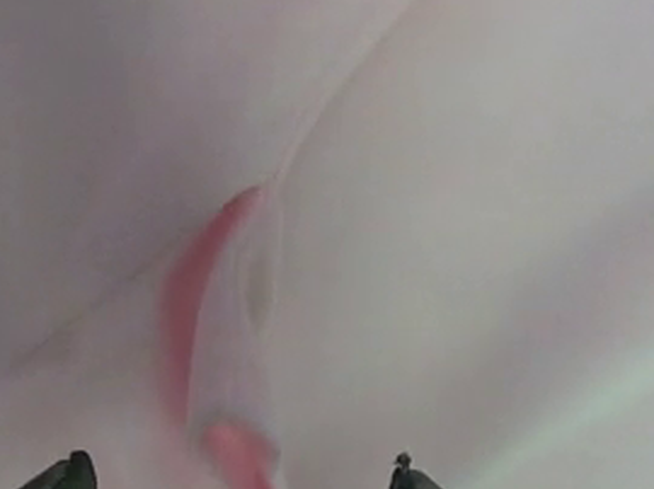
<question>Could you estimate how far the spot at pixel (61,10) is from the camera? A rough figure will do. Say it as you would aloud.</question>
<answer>six inches</answer>
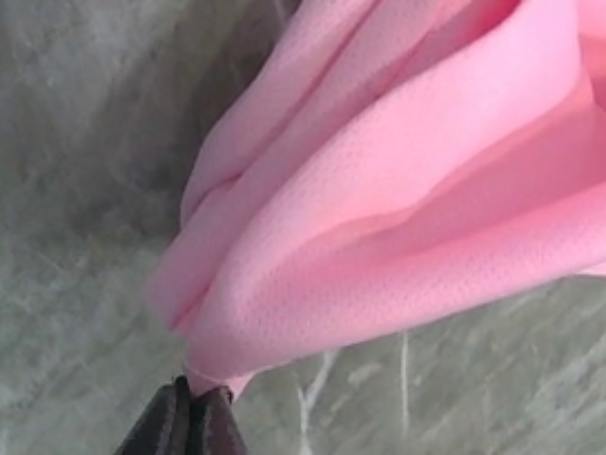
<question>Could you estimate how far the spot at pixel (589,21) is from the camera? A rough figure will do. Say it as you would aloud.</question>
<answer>seven inches</answer>
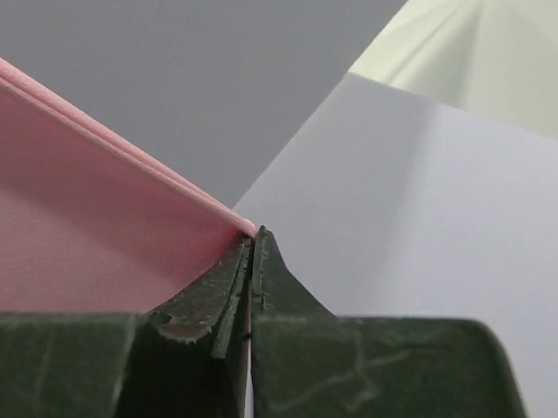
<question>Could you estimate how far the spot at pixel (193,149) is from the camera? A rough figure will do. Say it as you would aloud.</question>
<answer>thirty inches</answer>
